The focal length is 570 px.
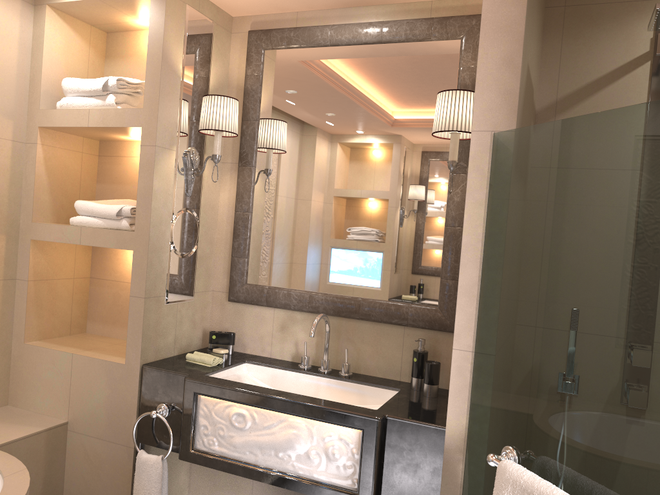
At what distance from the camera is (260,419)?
2.16 m

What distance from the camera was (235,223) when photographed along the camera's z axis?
277 cm

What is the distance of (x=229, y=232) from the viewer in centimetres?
283

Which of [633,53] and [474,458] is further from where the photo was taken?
[474,458]

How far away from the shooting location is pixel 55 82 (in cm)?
271

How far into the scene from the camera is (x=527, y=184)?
12.5ft

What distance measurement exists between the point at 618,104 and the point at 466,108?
0.61m

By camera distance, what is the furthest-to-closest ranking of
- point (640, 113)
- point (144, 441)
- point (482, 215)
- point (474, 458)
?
1. point (640, 113)
2. point (474, 458)
3. point (144, 441)
4. point (482, 215)

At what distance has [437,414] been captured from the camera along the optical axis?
6.73ft

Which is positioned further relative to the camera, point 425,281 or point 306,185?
point 306,185

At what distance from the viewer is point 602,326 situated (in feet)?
11.6

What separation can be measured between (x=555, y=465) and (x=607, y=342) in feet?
2.68

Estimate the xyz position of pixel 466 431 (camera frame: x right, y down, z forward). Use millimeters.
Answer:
(392, 530, 1645)

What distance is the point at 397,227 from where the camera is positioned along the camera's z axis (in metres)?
2.48

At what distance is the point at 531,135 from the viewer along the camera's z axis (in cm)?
387

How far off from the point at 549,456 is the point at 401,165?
1.98 m

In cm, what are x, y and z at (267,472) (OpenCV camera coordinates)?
(-23, 84, 212)

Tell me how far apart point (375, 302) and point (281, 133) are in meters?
0.91

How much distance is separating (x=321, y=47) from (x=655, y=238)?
2.49m

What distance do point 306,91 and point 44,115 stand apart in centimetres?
121

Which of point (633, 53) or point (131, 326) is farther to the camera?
point (131, 326)

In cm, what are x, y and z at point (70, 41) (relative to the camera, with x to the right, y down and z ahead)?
(-126, -100, 277)

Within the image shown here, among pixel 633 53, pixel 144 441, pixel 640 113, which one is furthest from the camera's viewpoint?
pixel 640 113
